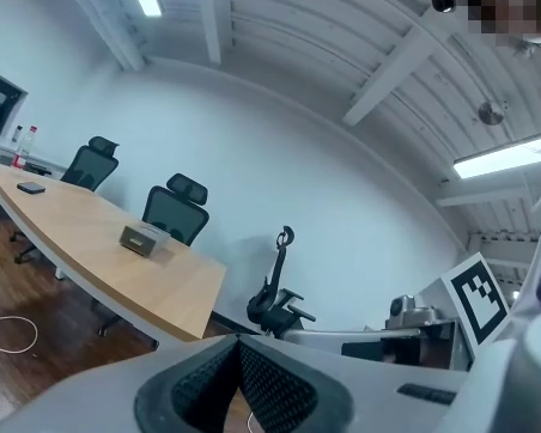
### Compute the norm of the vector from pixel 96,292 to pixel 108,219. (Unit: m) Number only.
0.545

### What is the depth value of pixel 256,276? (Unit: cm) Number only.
183.0

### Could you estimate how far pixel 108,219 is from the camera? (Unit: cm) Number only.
61.6

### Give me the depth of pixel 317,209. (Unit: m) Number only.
2.063

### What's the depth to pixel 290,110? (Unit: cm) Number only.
212.8

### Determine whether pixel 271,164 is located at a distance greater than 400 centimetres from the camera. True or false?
false

